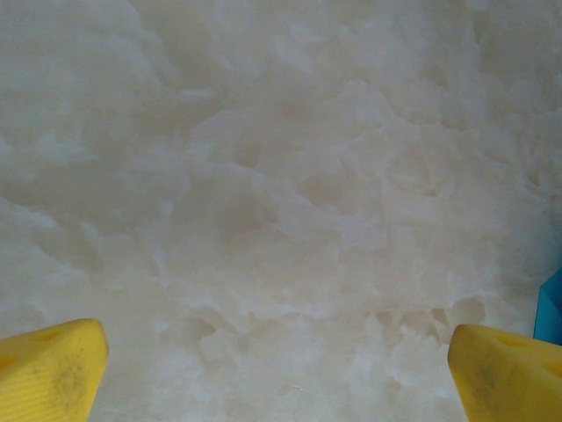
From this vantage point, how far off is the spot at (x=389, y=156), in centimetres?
I'd say 19.2 centimetres.

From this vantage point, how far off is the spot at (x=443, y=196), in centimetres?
I'd say 20.2 centimetres.

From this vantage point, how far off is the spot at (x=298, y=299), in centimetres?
I'd say 17.1 centimetres.

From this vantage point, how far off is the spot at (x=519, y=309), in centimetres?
I'd say 21.5 centimetres.

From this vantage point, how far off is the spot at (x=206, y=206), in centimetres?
I'd say 16.0 centimetres.

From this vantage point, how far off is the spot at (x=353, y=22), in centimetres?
I'd say 19.1 centimetres.

